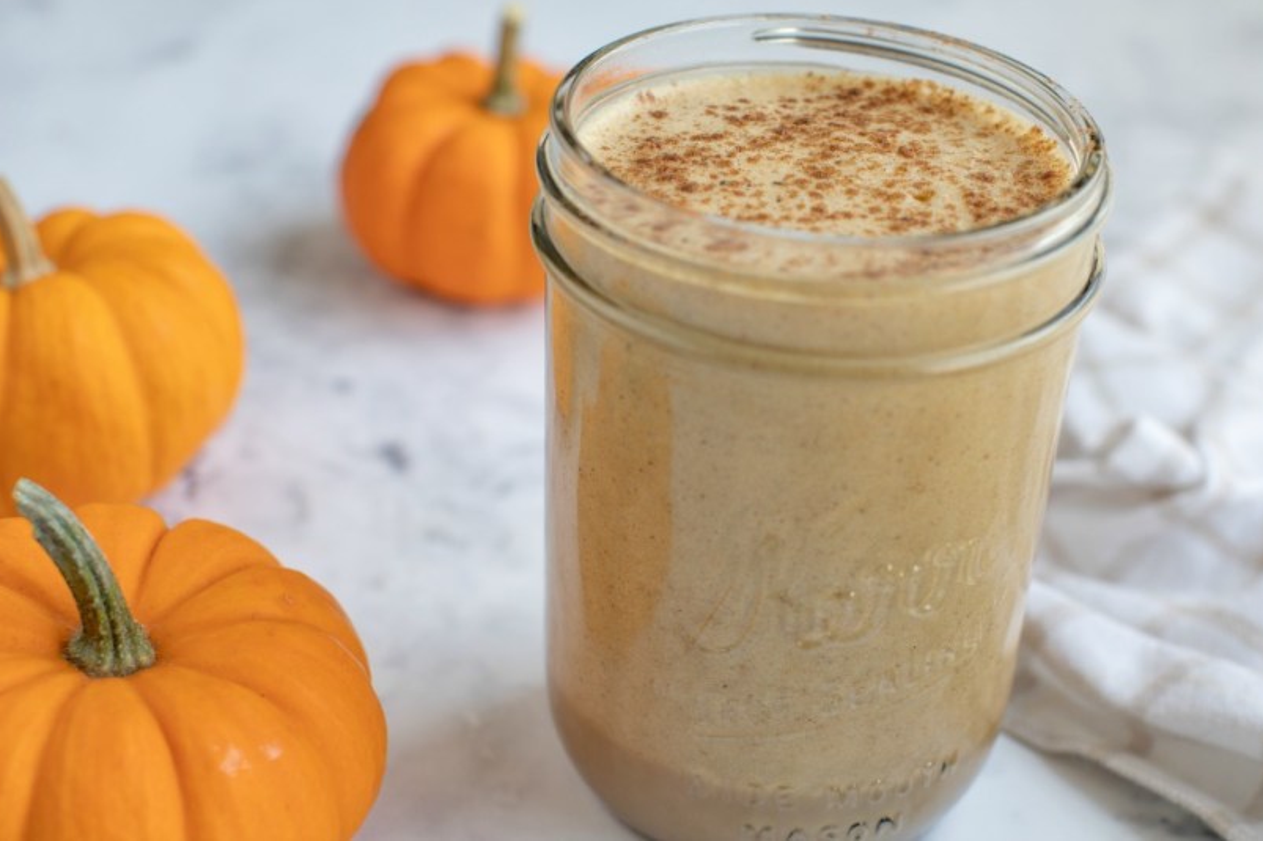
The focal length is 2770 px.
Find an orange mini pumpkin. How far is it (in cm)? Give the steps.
Location: (452, 173)
Edges: (436, 293), (510, 11)
Apparent size = √((510 - 436)² + (293 - 11)²) = 292 px
True size ≈ 5.9 cm
Distance from the camera = focal length · true size / apparent size = 2770 · 5.9 / 292 = 56.0 cm
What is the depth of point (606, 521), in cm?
39.9
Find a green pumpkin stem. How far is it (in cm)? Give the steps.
Location: (88, 588)
Edges: (30, 480), (128, 675)
Apparent size = √((128 - 30)² + (675 - 480)²) = 218 px
True size ≈ 3.1 cm
Distance from the camera = focal length · true size / apparent size = 2770 · 3.1 / 218 = 39.4 cm
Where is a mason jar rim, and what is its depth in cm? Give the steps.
Location: (884, 47)
Edges: (560, 85), (1106, 159)
Apparent size = √((1106 - 560)² + (159 - 85)²) = 551 px
True size ≈ 8.1 cm
Distance from the camera = focal length · true size / apparent size = 2770 · 8.1 / 551 = 40.7 cm
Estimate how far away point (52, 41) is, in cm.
64.3
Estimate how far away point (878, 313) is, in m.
0.366
